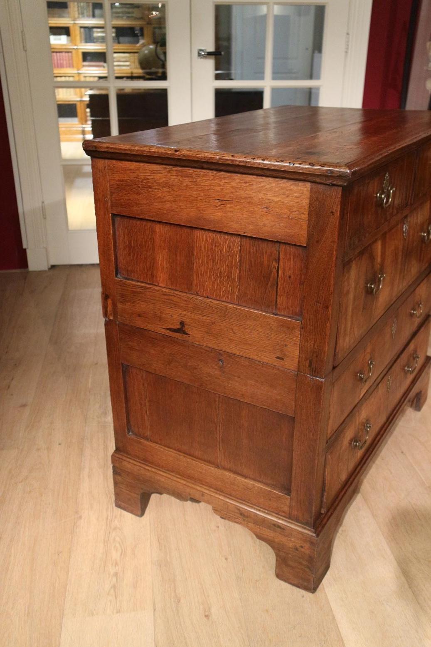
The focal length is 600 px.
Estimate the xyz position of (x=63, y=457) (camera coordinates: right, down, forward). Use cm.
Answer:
(-47, 41, 187)

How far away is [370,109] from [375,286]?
0.79 m

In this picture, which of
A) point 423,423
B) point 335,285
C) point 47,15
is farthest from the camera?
point 47,15

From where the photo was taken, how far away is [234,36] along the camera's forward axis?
3.13 m

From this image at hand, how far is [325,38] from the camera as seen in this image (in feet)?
10.4

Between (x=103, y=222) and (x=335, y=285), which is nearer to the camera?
(x=335, y=285)

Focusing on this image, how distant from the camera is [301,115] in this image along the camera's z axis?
1.71 m

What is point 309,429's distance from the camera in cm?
123

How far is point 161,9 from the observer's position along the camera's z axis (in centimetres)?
304

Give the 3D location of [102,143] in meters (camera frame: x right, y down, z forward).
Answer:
(-0.23, -0.37, 1.23)

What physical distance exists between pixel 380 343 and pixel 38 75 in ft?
7.85

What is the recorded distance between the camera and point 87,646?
1253mm

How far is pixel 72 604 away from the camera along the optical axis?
1355 mm

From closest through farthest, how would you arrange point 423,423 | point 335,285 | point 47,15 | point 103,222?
point 335,285 < point 103,222 < point 423,423 < point 47,15

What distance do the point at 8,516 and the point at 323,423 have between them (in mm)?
919

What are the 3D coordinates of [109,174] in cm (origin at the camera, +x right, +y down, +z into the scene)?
(-22, -31, 127)

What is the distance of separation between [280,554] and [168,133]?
100 centimetres

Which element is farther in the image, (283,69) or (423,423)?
(283,69)

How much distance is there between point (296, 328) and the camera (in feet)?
3.83

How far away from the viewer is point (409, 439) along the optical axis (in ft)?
6.46

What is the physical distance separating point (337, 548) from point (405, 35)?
288 cm

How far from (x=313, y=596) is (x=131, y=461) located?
1.78 ft

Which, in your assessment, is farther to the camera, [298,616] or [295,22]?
[295,22]
